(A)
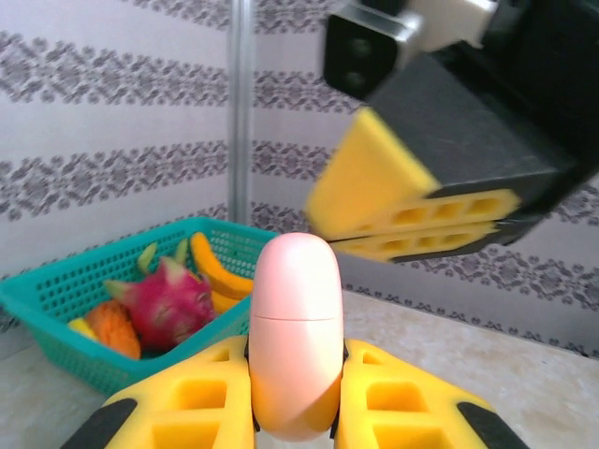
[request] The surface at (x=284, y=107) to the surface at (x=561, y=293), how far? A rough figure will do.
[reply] About 58 cm.
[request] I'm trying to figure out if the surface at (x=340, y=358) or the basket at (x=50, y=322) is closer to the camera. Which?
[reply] I'd say the surface at (x=340, y=358).
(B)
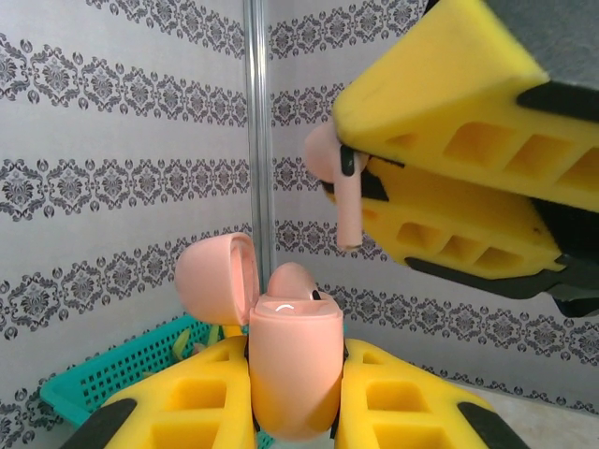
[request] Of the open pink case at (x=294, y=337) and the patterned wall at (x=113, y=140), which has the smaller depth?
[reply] The open pink case, I think.
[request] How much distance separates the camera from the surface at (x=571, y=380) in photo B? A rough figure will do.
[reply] Approximately 58 cm.
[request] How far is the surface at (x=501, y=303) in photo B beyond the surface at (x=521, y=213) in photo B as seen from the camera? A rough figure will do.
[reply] Around 52 cm deeper.
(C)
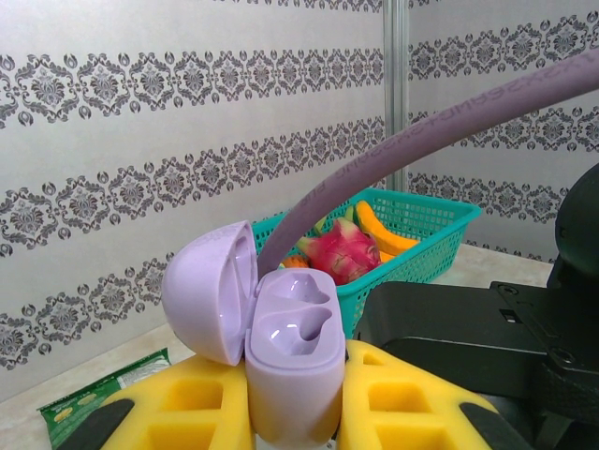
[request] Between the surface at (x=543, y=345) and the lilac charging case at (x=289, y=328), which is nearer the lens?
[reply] The lilac charging case at (x=289, y=328) is closer to the camera.
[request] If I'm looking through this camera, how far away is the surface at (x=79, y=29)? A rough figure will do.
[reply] I'd estimate 42 cm.
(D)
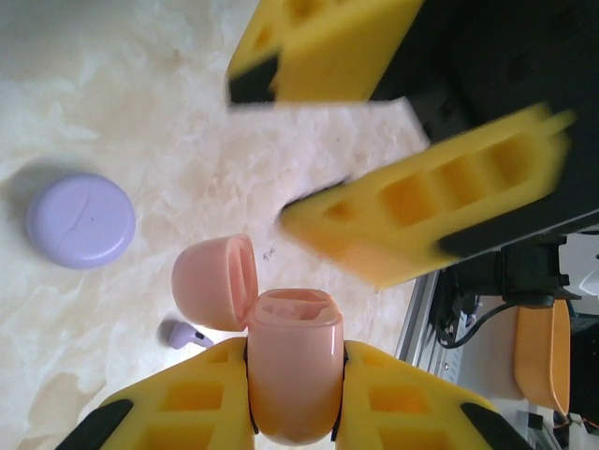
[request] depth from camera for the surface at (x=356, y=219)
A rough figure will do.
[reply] I'd say 8 cm.
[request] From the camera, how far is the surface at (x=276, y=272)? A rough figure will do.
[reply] Roughly 29 cm.
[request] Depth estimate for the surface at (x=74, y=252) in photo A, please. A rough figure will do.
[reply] The camera is 51 cm from the surface at (x=74, y=252) in photo A.
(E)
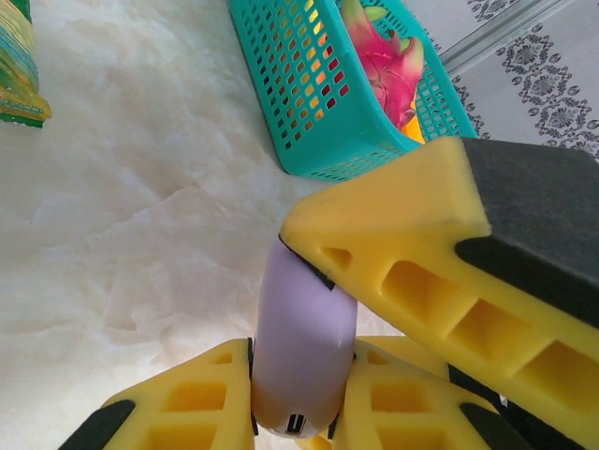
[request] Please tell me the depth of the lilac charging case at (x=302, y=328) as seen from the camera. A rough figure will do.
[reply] Roughly 7 cm from the viewpoint.
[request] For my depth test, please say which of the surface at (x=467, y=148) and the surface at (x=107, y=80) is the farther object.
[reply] The surface at (x=107, y=80) is further away.
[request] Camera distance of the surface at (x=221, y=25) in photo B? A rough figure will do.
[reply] Roughly 70 cm.
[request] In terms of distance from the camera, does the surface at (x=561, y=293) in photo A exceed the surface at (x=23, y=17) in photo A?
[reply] yes
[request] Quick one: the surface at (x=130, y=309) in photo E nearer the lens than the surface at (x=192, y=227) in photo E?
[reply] yes
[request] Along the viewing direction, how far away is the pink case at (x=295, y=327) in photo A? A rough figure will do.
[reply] I'd say 7 cm.
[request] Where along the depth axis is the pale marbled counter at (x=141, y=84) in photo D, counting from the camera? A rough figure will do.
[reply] Roughly 23 cm from the viewpoint.
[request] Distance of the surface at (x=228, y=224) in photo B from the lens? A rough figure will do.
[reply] It's roughly 75 cm from the lens.
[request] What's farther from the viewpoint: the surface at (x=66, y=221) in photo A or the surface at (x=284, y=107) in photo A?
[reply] I'd go with the surface at (x=284, y=107) in photo A.
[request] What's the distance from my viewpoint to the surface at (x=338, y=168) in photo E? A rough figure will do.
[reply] The depth is 30 cm.
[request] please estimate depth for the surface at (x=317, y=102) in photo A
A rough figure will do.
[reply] Looks like 69 cm.
